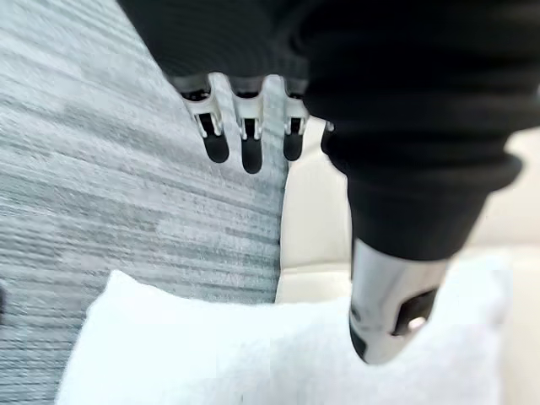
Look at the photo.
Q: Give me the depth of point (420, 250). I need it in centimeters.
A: 6.1 centimeters.
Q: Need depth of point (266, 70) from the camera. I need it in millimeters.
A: 72 millimeters.
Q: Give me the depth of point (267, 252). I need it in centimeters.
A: 47.7 centimeters.
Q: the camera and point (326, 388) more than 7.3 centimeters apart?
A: Yep.
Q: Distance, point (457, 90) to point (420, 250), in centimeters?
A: 3.5 centimeters.
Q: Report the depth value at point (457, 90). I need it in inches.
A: 1.7 inches.
